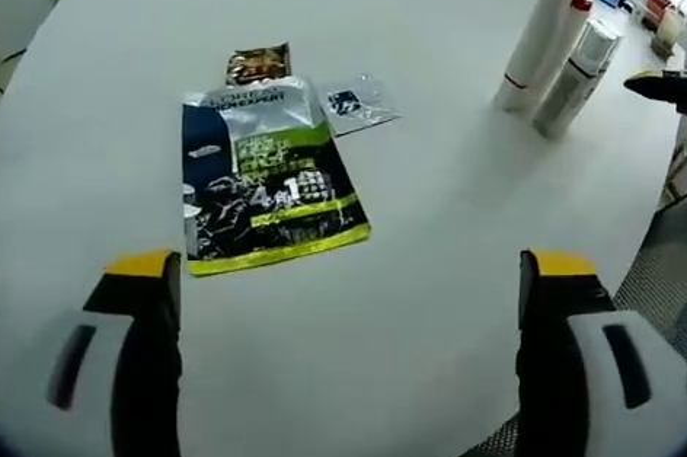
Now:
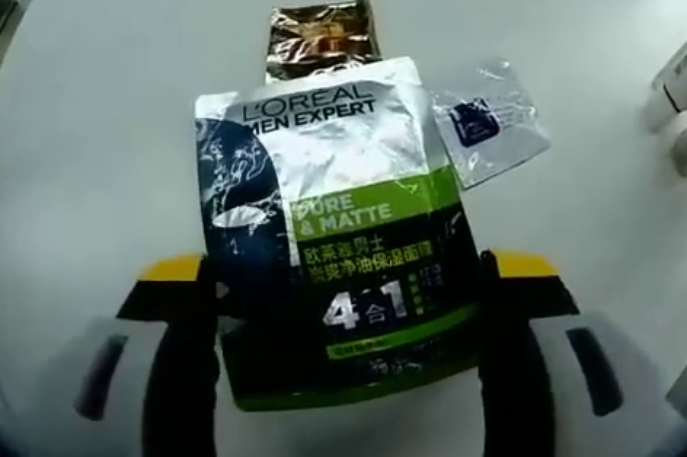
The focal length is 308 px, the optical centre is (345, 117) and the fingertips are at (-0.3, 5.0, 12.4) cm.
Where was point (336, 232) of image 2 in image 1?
[259, 153]
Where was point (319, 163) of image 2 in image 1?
[252, 123]
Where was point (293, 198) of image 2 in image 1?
[236, 138]
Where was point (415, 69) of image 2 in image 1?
[310, 79]
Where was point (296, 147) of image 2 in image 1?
[239, 116]
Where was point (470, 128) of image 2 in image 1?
[341, 105]
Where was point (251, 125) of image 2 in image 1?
[214, 107]
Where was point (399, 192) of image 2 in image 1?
[295, 134]
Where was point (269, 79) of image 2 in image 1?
[227, 85]
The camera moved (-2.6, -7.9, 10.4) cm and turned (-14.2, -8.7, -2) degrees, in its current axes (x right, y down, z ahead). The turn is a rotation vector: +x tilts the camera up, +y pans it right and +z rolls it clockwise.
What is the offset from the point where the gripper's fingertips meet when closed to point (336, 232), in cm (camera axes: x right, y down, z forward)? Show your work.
Same point in image 1: (259, 153)
Lens distortion: small
With the camera's turn undone = (259, 153) rotated by (14.2, 8.7, 2) degrees = (308, 74)
Shift in y = 74 − 232 = -158 px
Pixels from centre = 74 − 117 = -43 px
Depth = (focal length × move down − pixels from centre × move ahead) / shift = (308 × (-7.9) − (-43) × 10.4) / (-158) = (-2433.2 − (-447.2)) / (-158) = -1986 / (-158) = 12.6 cm
Right of the camera ≈ -0.4 cm
Down from the camera ≈ 4.9 cm
Offset = (right, down, depth) − fingertips = (-0.4, 4.9, 12.6) − (-0.3, 5.0, 12.4) = (-0.1, -0.1, 0.2) cm
Would closing now pinch that exact spot? yes
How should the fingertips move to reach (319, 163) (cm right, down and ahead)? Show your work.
Same point in image 1: (252, 123)
Lens distortion: small
With the camera's turn undone = (252, 123) rotated by (14.2, 8.7, 2) degrees = (301, 44)
Shift in y = 44 − 163 = -119 px
Pixels from centre = 44 − 117 = -73 px
Depth = (focal length × move down − pixels from centre × move ahead) / shift = (308 × (-7.9) − (-73) × 10.4) / (-119) = (-2433.2 − (-759.2)) / (-119) = -1674 / (-119) = 14.1 cm
Right of the camera = (x − centre x) × depth / focal length = (319 − 345) × 14.1 / 308 = -1.2 cm
Down from the camera = (y − centre y) × depth / focal length = (163 − 117) × 14.1 / 308 = 2.1 cm
Offset = (right, down, depth) − fingertips = (-1.2, 2.1, 14.1) − (-0.3, 5.0, 12.4) = (-0.9, -2.9, 1.7) cm
Would closing now pinch that exact spot? no
